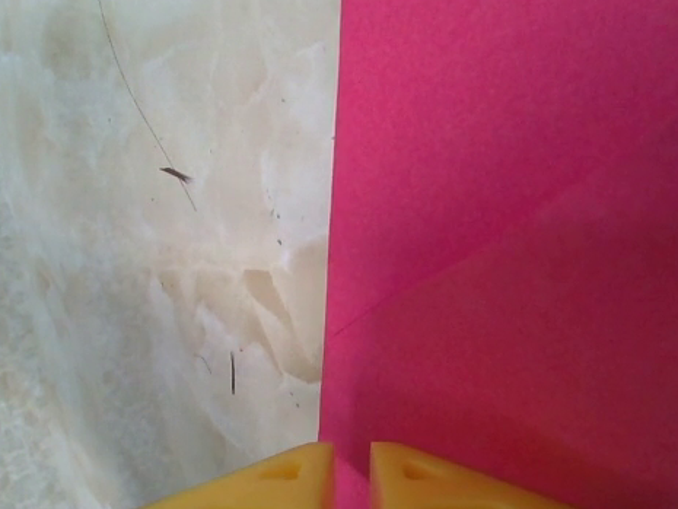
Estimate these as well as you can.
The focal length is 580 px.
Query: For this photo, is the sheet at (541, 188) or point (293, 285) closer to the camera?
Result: the sheet at (541, 188)
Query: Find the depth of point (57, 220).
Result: 0.178 metres
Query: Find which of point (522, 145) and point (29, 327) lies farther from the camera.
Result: point (29, 327)
